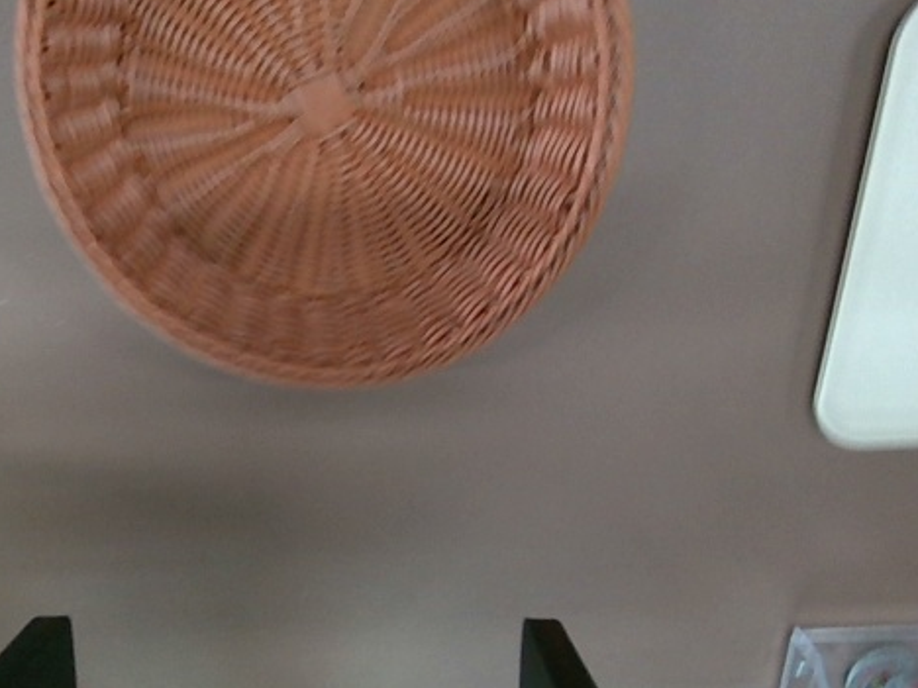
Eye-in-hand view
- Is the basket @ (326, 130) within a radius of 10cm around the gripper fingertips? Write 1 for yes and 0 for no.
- 0
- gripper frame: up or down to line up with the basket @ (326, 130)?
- up
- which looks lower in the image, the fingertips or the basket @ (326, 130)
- the fingertips
